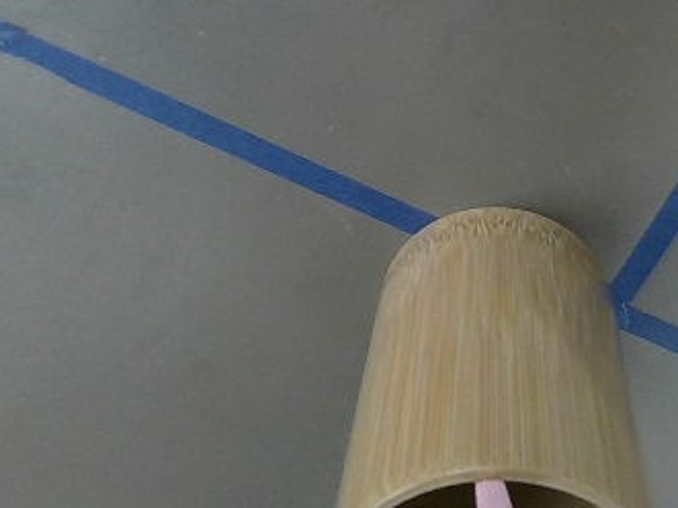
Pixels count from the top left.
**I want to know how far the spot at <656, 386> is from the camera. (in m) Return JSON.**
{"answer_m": 0.337}

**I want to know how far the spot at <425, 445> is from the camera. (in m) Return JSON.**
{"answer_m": 0.218}

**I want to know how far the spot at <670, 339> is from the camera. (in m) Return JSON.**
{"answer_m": 0.327}

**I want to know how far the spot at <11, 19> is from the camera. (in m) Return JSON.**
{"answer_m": 0.307}

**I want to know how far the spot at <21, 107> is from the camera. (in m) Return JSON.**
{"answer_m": 0.321}

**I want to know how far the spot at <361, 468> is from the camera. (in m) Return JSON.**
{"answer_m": 0.234}

